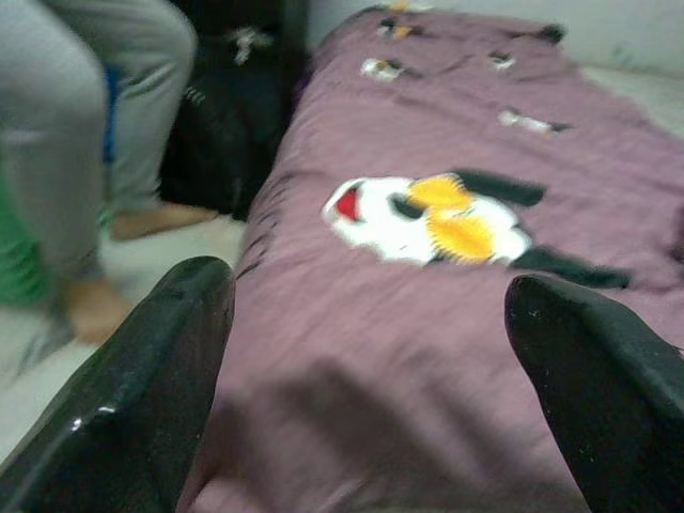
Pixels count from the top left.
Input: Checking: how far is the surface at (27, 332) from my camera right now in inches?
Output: 32.5 inches
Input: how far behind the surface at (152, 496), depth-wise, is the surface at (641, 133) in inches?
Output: 26.4 inches
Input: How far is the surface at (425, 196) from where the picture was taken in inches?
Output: 17.7 inches
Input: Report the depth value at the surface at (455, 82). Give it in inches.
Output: 34.7 inches
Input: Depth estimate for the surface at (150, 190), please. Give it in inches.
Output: 39.6 inches
